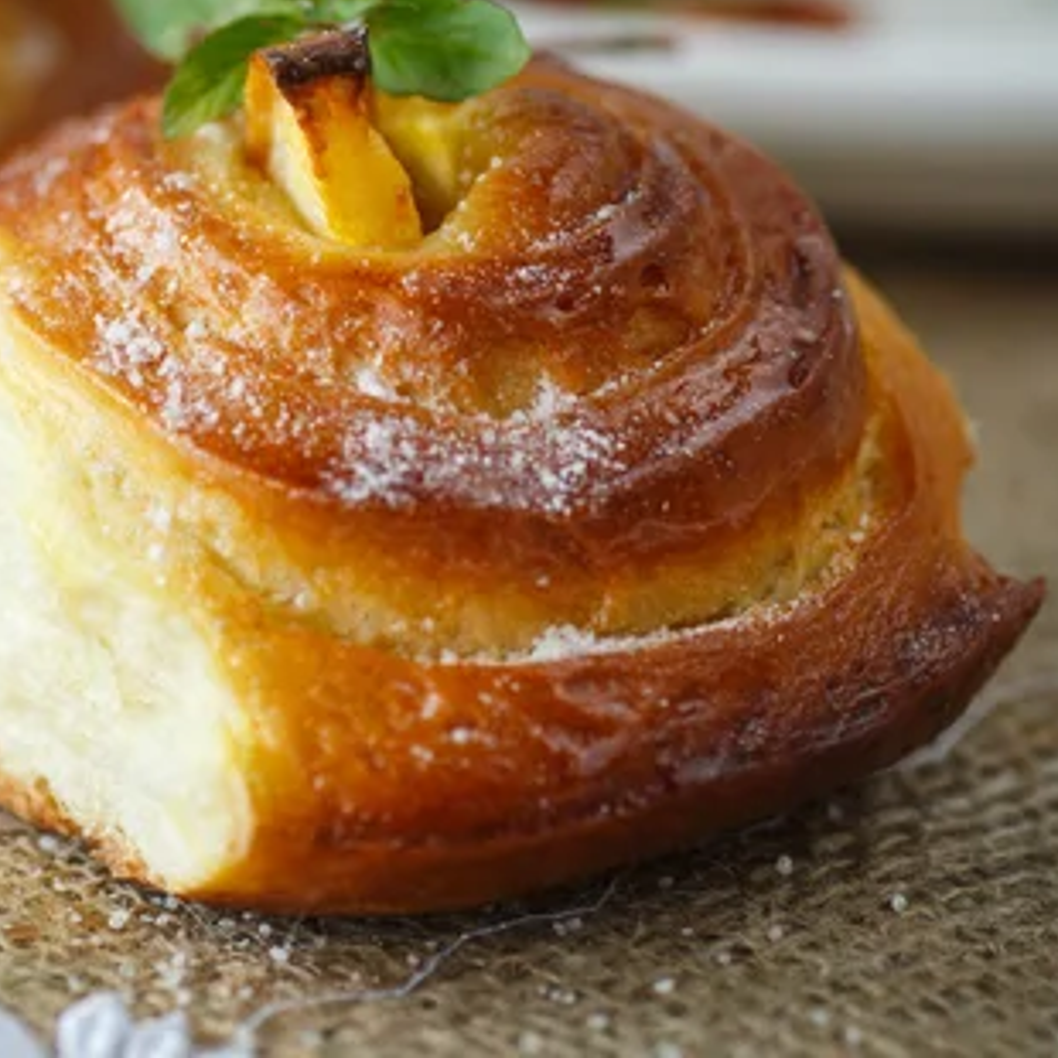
[INFO] the mint sprig @ (295,1) depth (from camera): 25.6 centimeters
[INFO] point (902,694) z-depth: 24.5 centimeters
[INFO] range to point (465,691): 23.6 centimeters
[INFO] lens-to-sweet bun @ (373,496) distance: 23.7 centimeters
[INFO] far object point (448,404) vs point (29,97): point (29,97)
[INFO] the sweet bun @ (373,496) → the mint sprig @ (295,1) length: 3.9 centimeters
